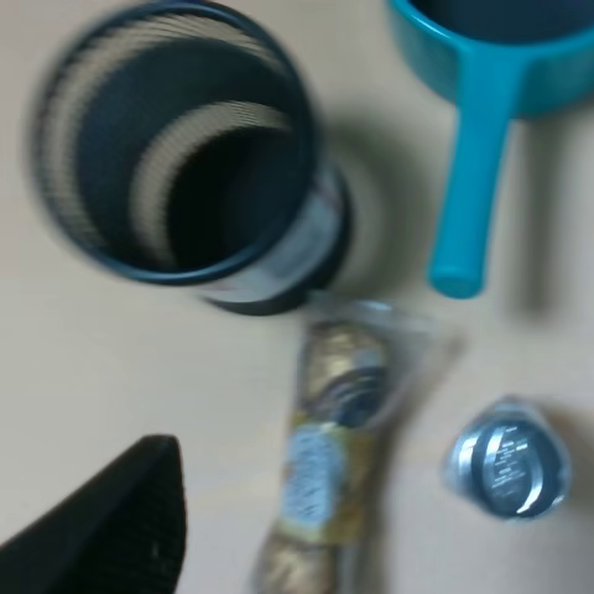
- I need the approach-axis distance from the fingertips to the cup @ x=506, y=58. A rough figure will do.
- About 0.17 metres.
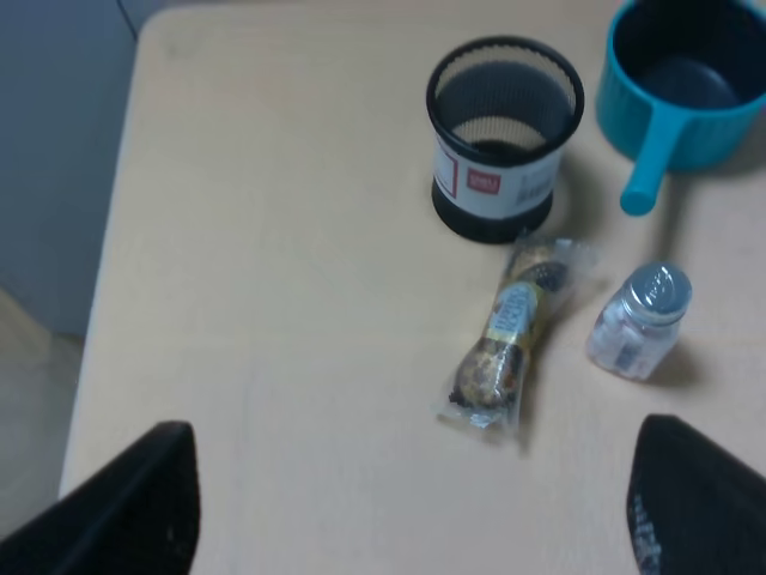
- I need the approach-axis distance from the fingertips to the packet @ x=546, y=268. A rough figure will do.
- About 0.30 metres.
